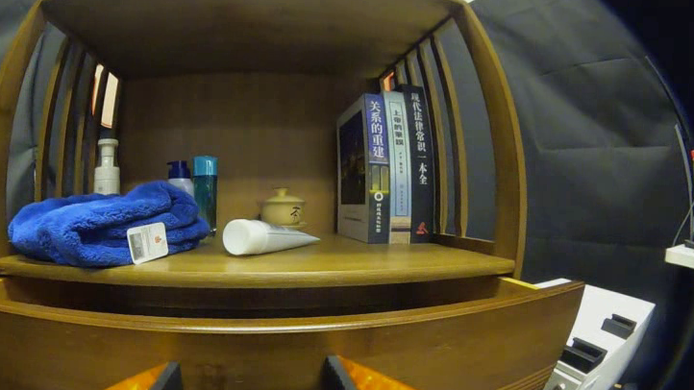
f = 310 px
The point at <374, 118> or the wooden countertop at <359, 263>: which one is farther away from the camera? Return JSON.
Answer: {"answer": "point at <374, 118>"}
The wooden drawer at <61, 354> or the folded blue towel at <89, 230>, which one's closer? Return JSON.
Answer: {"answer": "wooden drawer"}
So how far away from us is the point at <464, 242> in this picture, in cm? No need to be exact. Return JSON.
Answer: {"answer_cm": 42}
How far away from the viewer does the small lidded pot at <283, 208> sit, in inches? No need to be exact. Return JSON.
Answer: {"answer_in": 20}
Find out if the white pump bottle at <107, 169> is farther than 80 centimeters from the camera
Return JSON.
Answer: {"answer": false}
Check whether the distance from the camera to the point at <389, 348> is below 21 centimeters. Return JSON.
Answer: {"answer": true}
